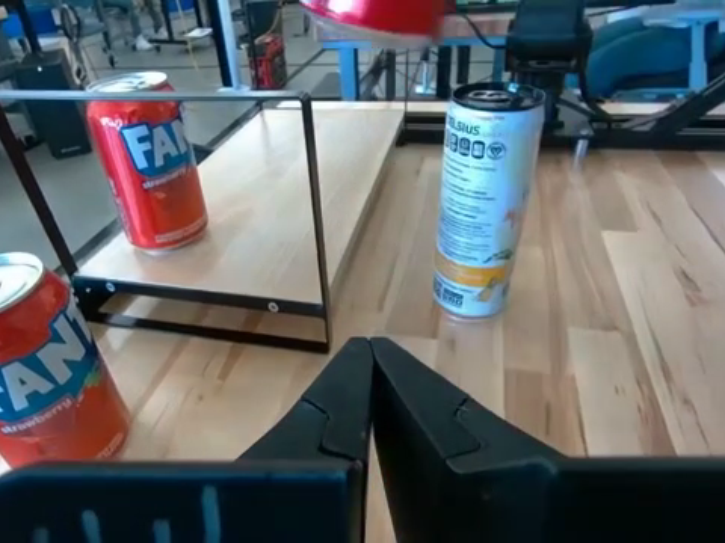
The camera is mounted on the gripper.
<question>Distance of the red Fanta can at (x=148, y=159) from the lens, in millimetres?</question>
<answer>327 millimeters</answer>
<question>How much further from the lens than pixel (x=601, y=445) is pixel (x=74, y=184), in millimetres?</question>
<answer>2528 millimeters</answer>
<question>What depth does the camera see the shelf at (x=248, y=211) at, in millimetres?</question>
<answer>426 millimeters</answer>
<question>What is the direct line distance between pixel (x=601, y=445) and the red Fanta can at (x=148, y=159), in millimetres?</question>
<answer>333 millimeters</answer>
<question>I'd like the distance from the camera to pixel (x=376, y=383). In millimetres, please.</question>
<answer>87 millimeters</answer>
<question>What distance is pixel (x=632, y=154) from the camera at, in millimetres?</question>
<answer>603 millimeters</answer>
<question>quick check: pixel (x=426, y=273) or pixel (x=565, y=423) closer to cam?</question>
<answer>pixel (x=565, y=423)</answer>
<question>Report the depth value at pixel (x=11, y=145). In millimetres, please.</question>
<answer>295 millimeters</answer>
